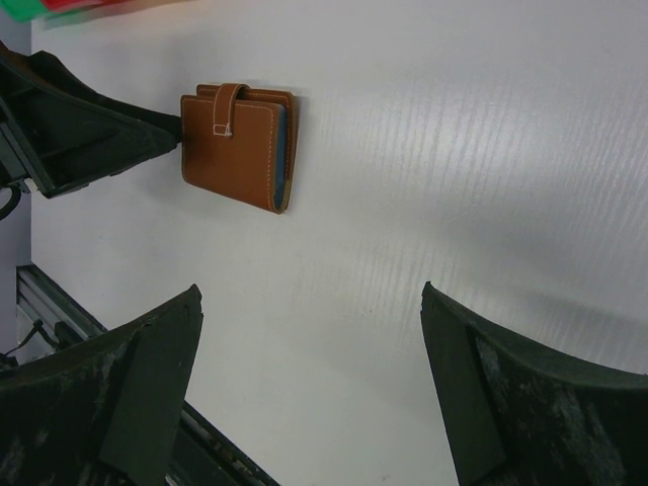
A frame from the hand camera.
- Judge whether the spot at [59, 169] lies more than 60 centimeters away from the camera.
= no
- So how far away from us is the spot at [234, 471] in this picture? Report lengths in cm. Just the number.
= 34.5
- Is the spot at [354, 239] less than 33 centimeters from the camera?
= yes
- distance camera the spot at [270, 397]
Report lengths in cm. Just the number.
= 30.5
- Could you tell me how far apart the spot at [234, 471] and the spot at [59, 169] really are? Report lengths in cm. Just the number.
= 27.8
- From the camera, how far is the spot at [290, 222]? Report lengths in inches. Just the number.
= 10.9
